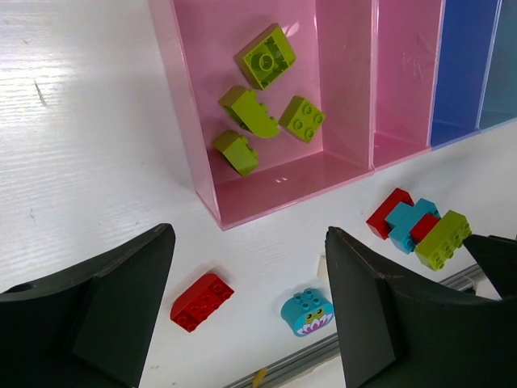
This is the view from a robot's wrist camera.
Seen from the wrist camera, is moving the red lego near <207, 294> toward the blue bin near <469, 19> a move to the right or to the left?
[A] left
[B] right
[B] right
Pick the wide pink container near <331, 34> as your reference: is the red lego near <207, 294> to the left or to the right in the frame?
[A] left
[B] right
[A] left
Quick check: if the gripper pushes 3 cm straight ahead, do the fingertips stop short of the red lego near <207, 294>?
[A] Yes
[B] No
[A] Yes
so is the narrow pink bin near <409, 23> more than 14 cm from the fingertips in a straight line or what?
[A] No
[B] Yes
[B] Yes
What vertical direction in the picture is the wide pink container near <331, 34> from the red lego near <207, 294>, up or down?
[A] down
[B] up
[B] up
